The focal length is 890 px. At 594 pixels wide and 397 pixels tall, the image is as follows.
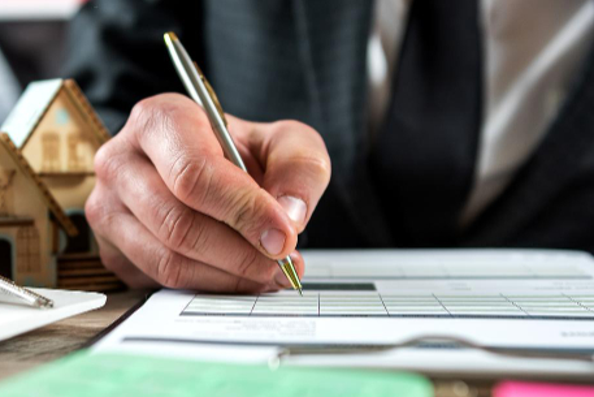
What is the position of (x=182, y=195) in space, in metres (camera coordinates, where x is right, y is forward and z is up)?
(-0.07, 0.54, 0.00)

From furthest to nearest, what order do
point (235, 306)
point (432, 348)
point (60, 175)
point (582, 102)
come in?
point (582, 102) → point (60, 175) → point (235, 306) → point (432, 348)

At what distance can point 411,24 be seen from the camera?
103 cm

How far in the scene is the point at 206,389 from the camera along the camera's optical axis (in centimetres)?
30

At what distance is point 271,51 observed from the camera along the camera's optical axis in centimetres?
113

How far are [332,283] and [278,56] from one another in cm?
57

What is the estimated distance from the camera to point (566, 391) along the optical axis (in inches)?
10.8

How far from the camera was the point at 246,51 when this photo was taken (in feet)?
3.77

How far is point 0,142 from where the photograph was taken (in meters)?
0.60

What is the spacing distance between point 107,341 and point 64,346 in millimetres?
50

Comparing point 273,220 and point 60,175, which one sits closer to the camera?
point 273,220

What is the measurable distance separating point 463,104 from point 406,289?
0.48 m

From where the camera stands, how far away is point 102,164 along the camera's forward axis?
0.62m

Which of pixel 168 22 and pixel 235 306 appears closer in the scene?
pixel 235 306

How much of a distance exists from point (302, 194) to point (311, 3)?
1.72ft

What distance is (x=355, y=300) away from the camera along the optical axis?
54cm

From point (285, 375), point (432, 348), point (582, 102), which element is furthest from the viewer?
point (582, 102)

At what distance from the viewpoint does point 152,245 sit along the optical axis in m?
0.59

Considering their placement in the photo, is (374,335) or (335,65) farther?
(335,65)

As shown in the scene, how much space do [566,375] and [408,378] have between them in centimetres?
8

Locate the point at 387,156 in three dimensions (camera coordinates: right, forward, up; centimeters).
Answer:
(10, 104, 5)

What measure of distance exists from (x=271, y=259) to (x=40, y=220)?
176 millimetres

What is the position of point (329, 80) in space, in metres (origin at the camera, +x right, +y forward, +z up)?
(0.04, 1.04, 0.13)
